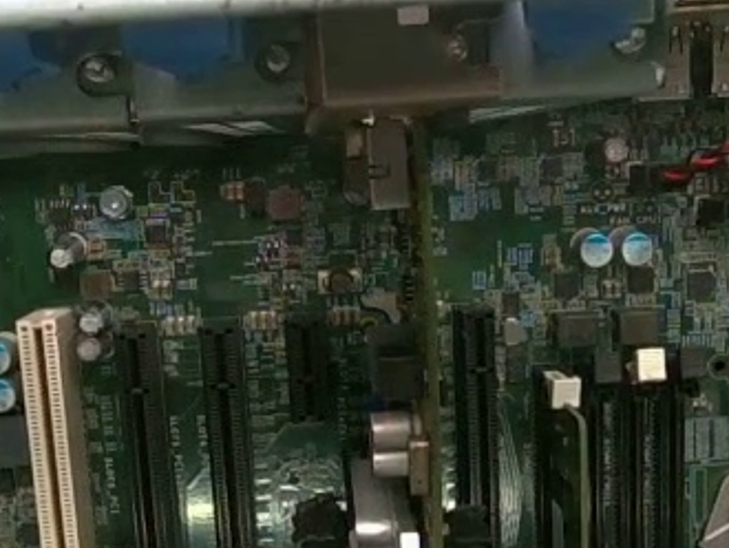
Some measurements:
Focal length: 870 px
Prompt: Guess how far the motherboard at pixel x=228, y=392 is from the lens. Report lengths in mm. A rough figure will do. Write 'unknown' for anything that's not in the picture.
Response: 211 millimetres

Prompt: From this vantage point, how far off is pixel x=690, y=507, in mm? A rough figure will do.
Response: 224 millimetres

